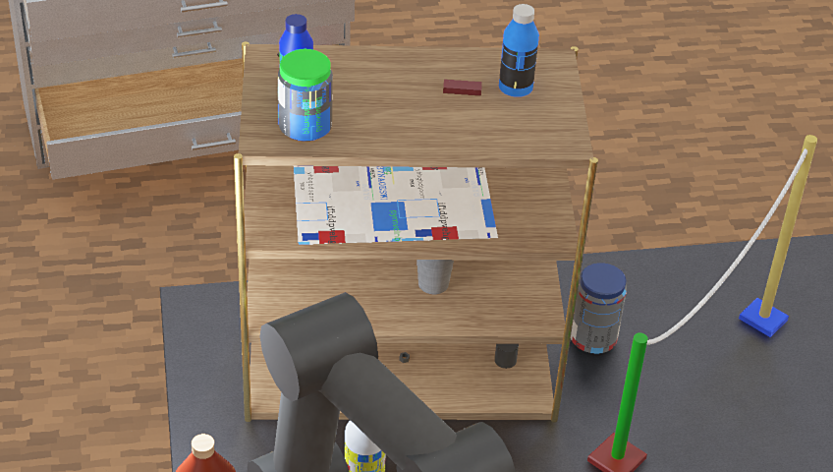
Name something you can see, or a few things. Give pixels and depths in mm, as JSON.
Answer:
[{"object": "block", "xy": [462, 88], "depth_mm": 2433}, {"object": "jar", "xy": [598, 308], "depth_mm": 2753}]

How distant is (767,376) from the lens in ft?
9.231

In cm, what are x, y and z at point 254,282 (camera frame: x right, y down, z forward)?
(-25.7, 7.4, 264.5)

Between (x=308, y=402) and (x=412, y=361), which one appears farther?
(x=412, y=361)

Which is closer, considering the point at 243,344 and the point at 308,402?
the point at 308,402

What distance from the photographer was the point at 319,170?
257.5cm

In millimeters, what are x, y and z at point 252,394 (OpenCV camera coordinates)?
(-266, 258, 2711)

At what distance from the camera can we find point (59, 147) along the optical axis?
3.808 m

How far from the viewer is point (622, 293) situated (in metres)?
2.759

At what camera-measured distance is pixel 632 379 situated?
2.518m

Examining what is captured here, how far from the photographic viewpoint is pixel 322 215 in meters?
2.500

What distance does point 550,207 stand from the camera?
2536mm

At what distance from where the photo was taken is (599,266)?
2780 millimetres

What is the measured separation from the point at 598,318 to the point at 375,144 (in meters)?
0.615

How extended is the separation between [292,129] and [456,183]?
0.343 meters

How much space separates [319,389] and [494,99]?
552mm

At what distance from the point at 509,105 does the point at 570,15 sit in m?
2.313

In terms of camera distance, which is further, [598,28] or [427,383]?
[598,28]
